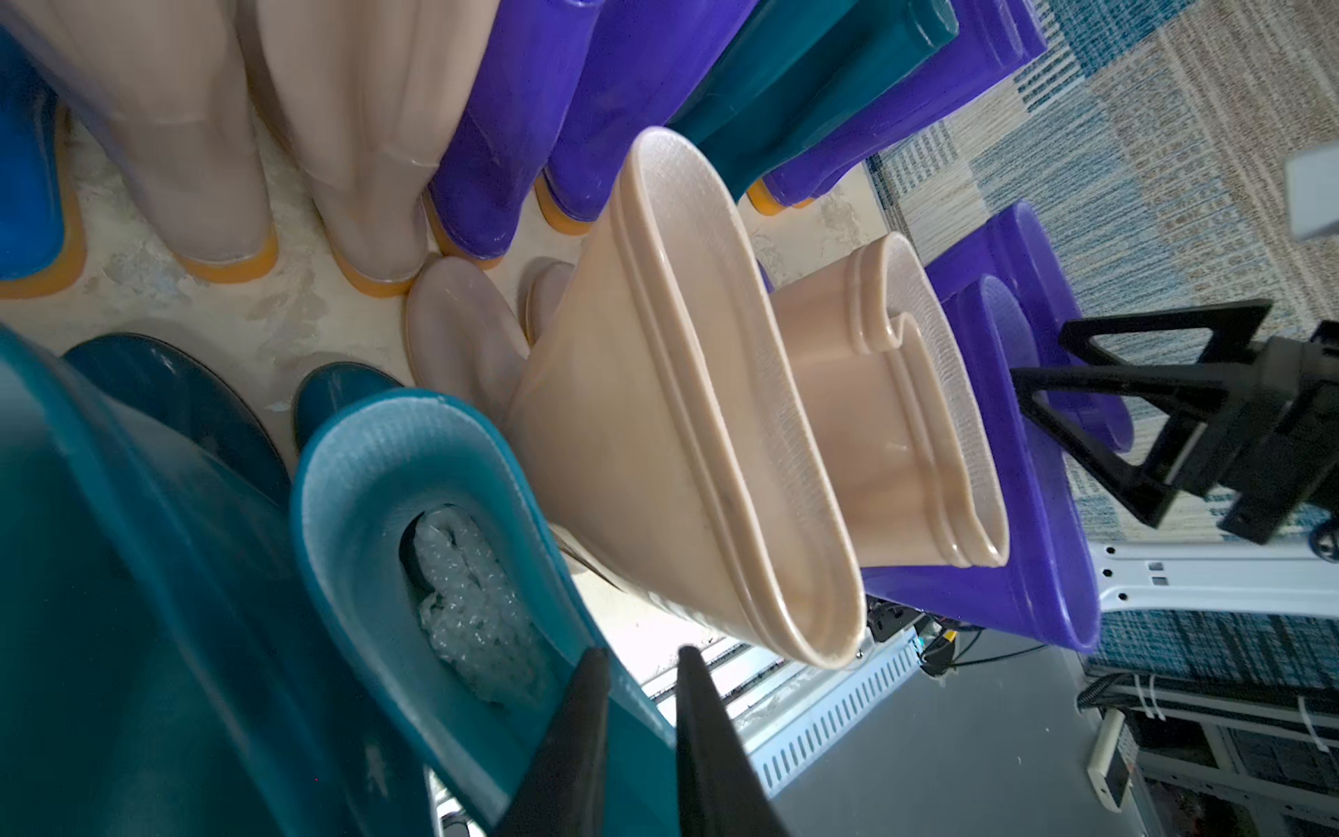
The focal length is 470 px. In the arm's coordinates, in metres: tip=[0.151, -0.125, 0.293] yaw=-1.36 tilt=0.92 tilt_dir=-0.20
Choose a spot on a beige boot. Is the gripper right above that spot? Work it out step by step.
Beige boot: pixel (872, 350)
Spot straight below the gripper: (464, 612)
Offset right in the image ≈ 0.126 m
Offset up in the image ≈ 0.107 m
Image right, in the arm's axes = (cos(yaw), sin(yaw)) = (cos(-1.36), sin(-1.36)) = (0.209, -0.978)
Image up, in the arm's axes = (-sin(yaw), cos(yaw)) = (0.978, 0.209)
Move = offset right · image right + offset up · image up = 0.126 · (0.209, -0.978) + 0.107 · (0.978, 0.209) = (0.131, -0.101) m
Target = tip + move = (0.151, -0.125) + (0.131, -0.101) = (0.282, -0.226) m
Distance to move = √(0.131² + (-0.101)²) = 0.165 m
Lined up (within 0.02 m)? 0.165 ≥ 0.02, so no
